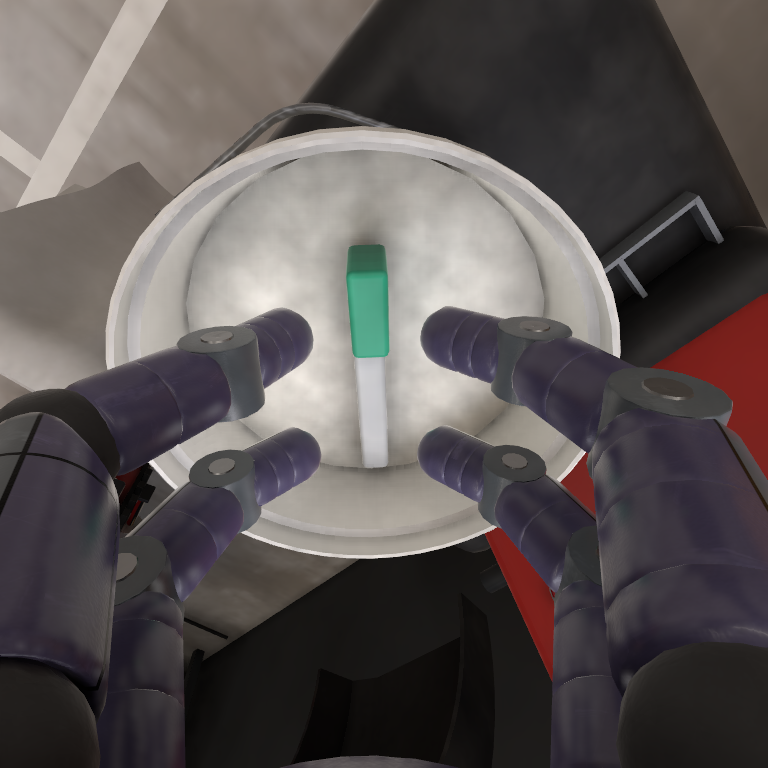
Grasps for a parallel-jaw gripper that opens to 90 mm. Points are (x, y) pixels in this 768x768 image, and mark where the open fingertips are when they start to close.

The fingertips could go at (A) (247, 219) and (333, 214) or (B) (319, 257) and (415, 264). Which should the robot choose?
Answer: B

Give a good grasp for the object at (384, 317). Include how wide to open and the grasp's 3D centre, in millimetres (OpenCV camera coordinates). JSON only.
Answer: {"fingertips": [[329, 288], [407, 285]], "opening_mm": 39, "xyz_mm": [-8, -48, 222]}

